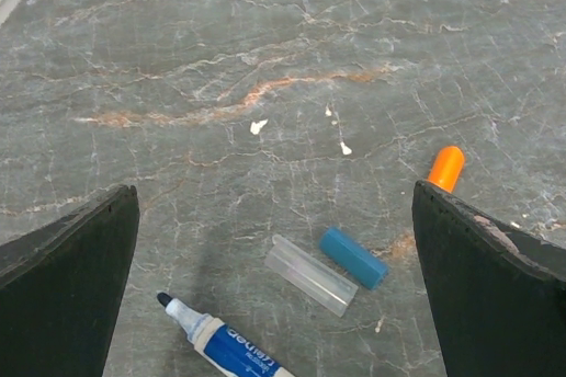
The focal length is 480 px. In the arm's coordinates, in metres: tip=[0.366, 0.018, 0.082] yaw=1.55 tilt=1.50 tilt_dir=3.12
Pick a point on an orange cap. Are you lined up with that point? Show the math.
Orange cap: pixel (445, 168)
Where the gripper would land if it went straight down: (284, 267)
Gap right in the image ≈ 0.077 m
Gap up in the image ≈ 0.044 m
Image right, in the arm's axes = (cos(yaw), sin(yaw)) = (cos(1.55), sin(1.55)) = (0.021, 1.000)
Image up, in the arm's axes = (-sin(yaw), cos(yaw)) = (-1.000, 0.021)
Move = gap right × image right + gap up × image up = 0.077 × (0.021, 1.000) + 0.044 × (-1.000, 0.021) = (-0.042, 0.078) m
Target = tip + move = (0.366, 0.018) + (-0.042, 0.078) = (0.324, 0.096) m
Length of the move = √((-0.042)² + 0.078²) = 0.089 m
Lined up (within 0.02 m)? 0.089 ≥ 0.02, so no
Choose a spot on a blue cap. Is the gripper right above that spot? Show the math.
Blue cap: pixel (354, 256)
Where the gripper would land if it went straight down: (284, 267)
Gap right in the image ≈ 0.030 m
Gap up in the image ≈ 0.003 m
Image right, in the arm's axes = (cos(yaw), sin(yaw)) = (cos(1.55), sin(1.55)) = (0.021, 1.000)
Image up, in the arm's axes = (-sin(yaw), cos(yaw)) = (-1.000, 0.021)
Move = gap right × image right + gap up × image up = 0.030 × (0.021, 1.000) + 0.003 × (-1.000, 0.021) = (-0.002, 0.030) m
Target = tip + move = (0.366, 0.018) + (-0.002, 0.030) = (0.364, 0.048) m
Length of the move = √((-0.002)² + 0.030²) = 0.030 m
Lined up (within 0.02 m)? 0.030 ≥ 0.02, so no
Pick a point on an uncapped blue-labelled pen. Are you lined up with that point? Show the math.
Uncapped blue-labelled pen: pixel (236, 354)
Where the gripper would land if it went straight down: (284, 267)
Gap right in the image ≈ -0.018 m
Gap up in the image ≈ -0.035 m
Image right, in the arm's axes = (cos(yaw), sin(yaw)) = (cos(1.55), sin(1.55)) = (0.021, 1.000)
Image up, in the arm's axes = (-sin(yaw), cos(yaw)) = (-1.000, 0.021)
Move = gap right × image right + gap up × image up = -0.018 × (0.021, 1.000) + (-0.035) × (-1.000, 0.021) = (0.035, -0.019) m
Target = tip + move = (0.366, 0.018) + (0.035, -0.019) = (0.401, -0.001) m
Length of the move = √(0.035² + (-0.019)²) = 0.040 m
Lined up (within 0.02 m)? 0.040 ≥ 0.02, so no
